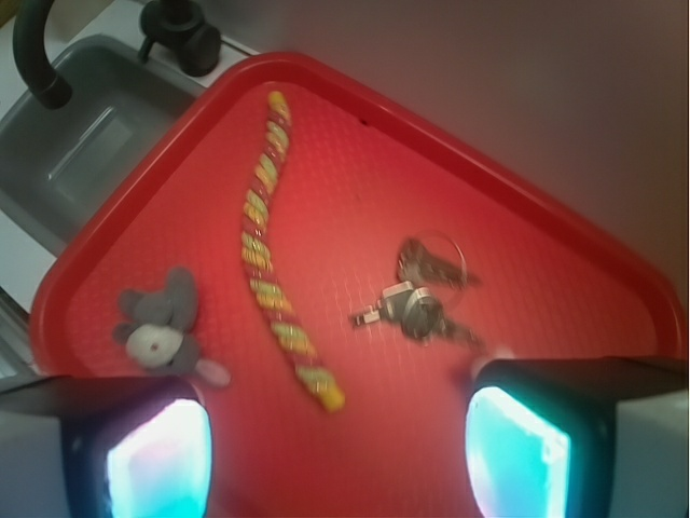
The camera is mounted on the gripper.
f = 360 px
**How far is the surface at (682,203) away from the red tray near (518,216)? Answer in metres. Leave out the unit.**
0.106

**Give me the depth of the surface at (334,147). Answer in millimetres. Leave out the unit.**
281

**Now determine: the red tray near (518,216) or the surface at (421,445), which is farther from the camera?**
red tray near (518,216)

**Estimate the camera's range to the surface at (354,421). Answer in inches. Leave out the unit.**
9.0

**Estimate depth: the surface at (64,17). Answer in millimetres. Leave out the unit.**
320

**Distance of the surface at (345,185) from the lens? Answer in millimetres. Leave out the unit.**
273

